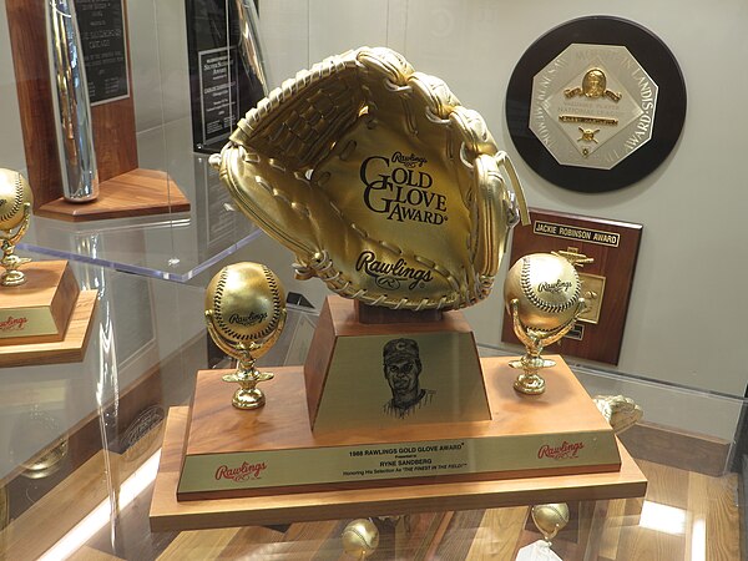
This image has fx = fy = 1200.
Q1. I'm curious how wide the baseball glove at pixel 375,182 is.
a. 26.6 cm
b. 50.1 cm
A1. a. 26.6 cm

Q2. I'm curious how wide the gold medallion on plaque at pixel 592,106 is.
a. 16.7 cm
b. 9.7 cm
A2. a. 16.7 cm

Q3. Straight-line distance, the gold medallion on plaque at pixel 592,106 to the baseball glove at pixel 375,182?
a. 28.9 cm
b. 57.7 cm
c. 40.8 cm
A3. b. 57.7 cm

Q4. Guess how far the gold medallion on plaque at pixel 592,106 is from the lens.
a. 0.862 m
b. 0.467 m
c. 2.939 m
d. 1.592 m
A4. d. 1.592 m

